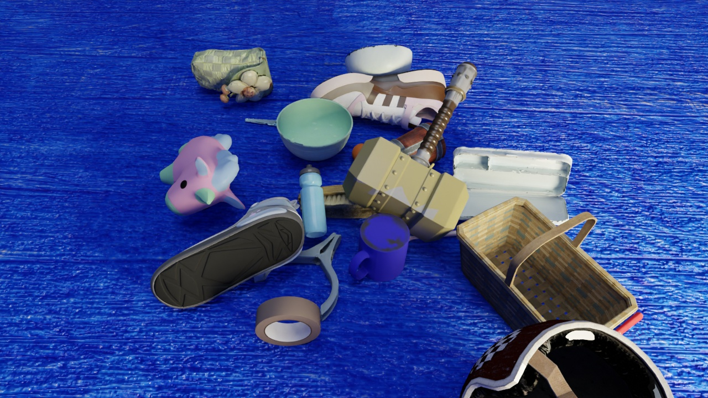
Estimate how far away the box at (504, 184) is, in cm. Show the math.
Edges: (453, 176), (568, 181)
Actual size across the view ≈ 20.4 cm
Size in the image = √((568 - 453)² + (181 - 176)²) = 115 px
Focal length ≈ 510 px
Distance = focal length × actual size / size in the image = 510 × 20.4 / 115 = 90.5 cm
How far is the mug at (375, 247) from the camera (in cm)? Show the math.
Edges: (379, 213), (379, 281)
Actual size across the view ≈ 11.1 cm
Size in the image = 281 - 213 = 68 px
Distance = focal length × actual size / size in the image = 510 × 11.1 / 68 = 83.2 cm
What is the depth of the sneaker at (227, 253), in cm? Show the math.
Edges: (158, 299), (300, 216)
Actual size across the view ≈ 27.3 cm
Size in the image = √((300 - 158)² + (299 - 216)²) = 164 px
Distance = focal length × actual size / size in the image = 510 × 27.3 / 164 = 84.9 cm
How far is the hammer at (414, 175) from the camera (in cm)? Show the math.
Edges: (454, 73), (454, 229)
Actual size across the view ≈ 27.1 cm
Size in the image = 229 - 73 = 156 px
Distance = focal length × actual size / size in the image = 510 × 27.1 / 156 = 88.6 cm
